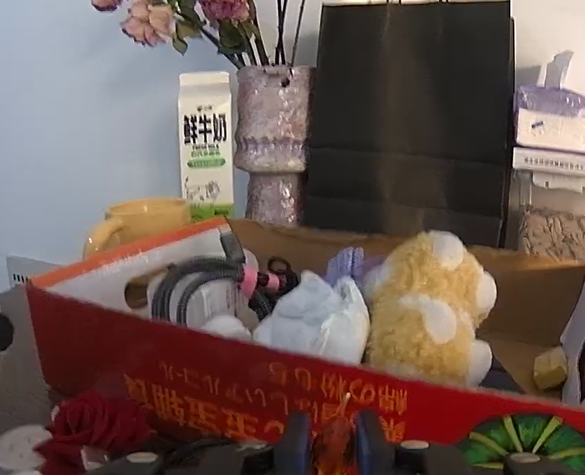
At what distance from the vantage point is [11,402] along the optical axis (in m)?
0.284

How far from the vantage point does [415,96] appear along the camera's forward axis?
0.602m

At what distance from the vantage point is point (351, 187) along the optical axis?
661 millimetres

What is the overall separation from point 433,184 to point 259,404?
0.454 metres

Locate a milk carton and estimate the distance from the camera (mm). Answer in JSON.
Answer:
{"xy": [207, 147], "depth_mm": 685}

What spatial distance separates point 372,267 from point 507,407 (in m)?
0.147

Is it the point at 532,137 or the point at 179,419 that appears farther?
the point at 532,137

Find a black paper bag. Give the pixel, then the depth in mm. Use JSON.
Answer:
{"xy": [413, 116], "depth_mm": 606}

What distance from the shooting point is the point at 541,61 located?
608 millimetres

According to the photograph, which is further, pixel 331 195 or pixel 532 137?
pixel 331 195

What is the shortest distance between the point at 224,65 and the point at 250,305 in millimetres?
615

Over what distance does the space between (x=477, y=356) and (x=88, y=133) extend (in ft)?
3.311

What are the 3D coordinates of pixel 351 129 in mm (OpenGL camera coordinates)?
(75, 141, -647)

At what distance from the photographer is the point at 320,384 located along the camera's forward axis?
0.645 ft

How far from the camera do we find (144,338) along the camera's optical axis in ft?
0.778

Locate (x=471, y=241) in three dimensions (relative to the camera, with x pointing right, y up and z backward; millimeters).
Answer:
(214, -2, -587)

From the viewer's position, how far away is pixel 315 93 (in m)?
0.663

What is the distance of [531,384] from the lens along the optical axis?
0.995 ft

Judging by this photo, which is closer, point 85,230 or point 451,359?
point 451,359
